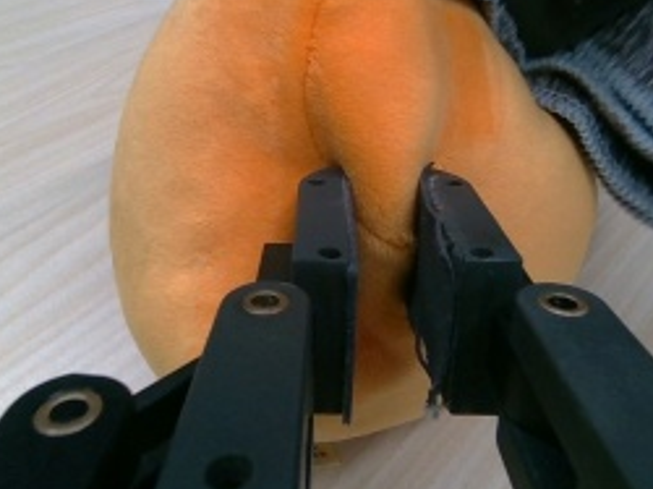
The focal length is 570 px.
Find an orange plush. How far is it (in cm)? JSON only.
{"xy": [325, 61], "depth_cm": 9.8}
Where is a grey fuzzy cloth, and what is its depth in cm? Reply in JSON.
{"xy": [651, 90], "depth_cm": 12.3}
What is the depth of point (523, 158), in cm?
10.8
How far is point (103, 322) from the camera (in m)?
0.188
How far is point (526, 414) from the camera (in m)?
0.070
